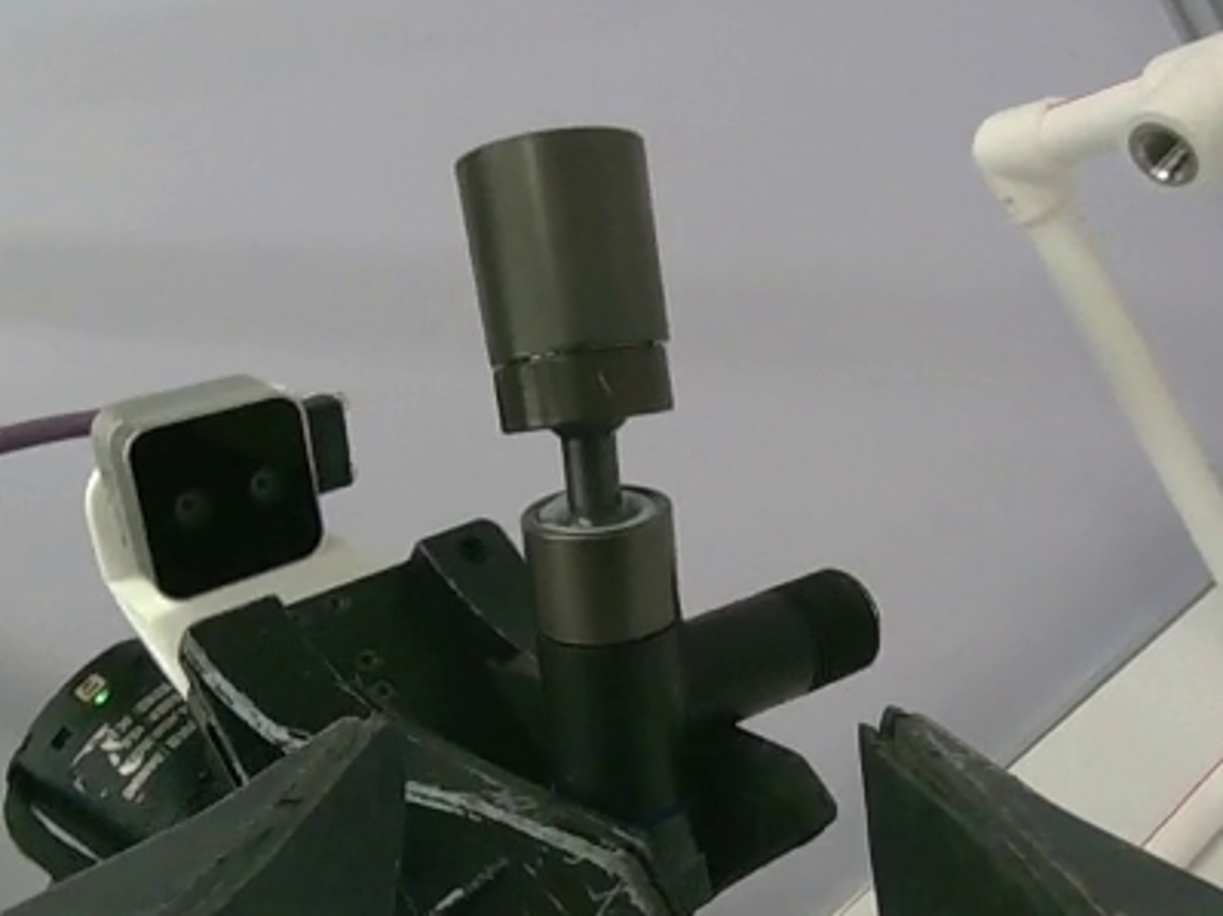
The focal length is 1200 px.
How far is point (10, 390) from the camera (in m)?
0.666
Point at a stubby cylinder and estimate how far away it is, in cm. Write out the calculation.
Location: (556, 200)
Edge pixels: (547, 134), (589, 431)
Apparent size = √((589 - 547)² + (431 - 134)²) = 300 px
Physical size ≈ 4.0 cm
Distance from the camera = focal length · physical size / apparent size = 1200 · 4.0 / 300 = 16.0 cm
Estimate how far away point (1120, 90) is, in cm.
45.1
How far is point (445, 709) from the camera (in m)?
0.232
